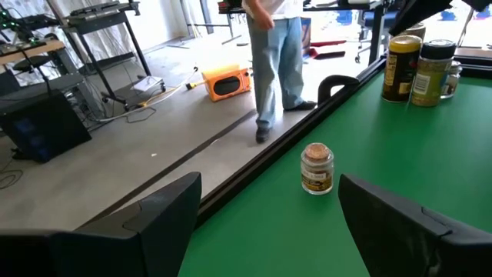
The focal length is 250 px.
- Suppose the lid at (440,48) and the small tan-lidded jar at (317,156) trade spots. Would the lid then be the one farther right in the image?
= no
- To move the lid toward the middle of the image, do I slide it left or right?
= left
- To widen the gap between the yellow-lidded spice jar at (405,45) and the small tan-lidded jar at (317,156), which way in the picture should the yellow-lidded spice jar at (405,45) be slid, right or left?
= right
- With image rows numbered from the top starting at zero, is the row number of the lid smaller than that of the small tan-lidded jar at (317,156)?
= yes
